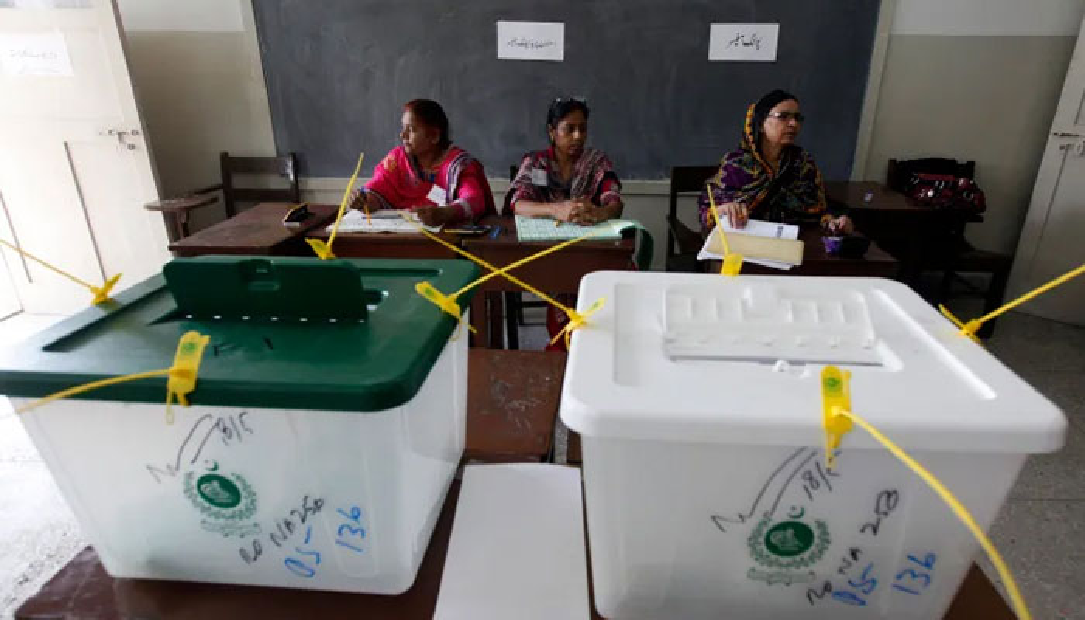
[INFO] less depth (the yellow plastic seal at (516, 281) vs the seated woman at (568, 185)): yellow plastic seal
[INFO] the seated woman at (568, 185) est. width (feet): 1.1
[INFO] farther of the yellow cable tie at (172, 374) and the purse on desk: purse on desk
